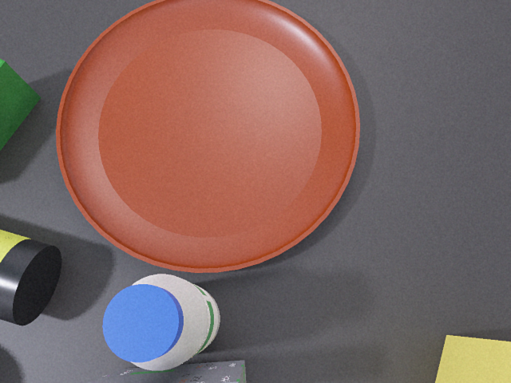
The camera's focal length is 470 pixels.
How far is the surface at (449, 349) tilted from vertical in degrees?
0
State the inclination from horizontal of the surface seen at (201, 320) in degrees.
70
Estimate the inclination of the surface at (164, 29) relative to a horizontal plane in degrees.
21
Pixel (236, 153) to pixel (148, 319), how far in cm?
16
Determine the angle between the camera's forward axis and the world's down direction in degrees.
15
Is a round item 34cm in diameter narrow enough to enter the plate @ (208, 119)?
no
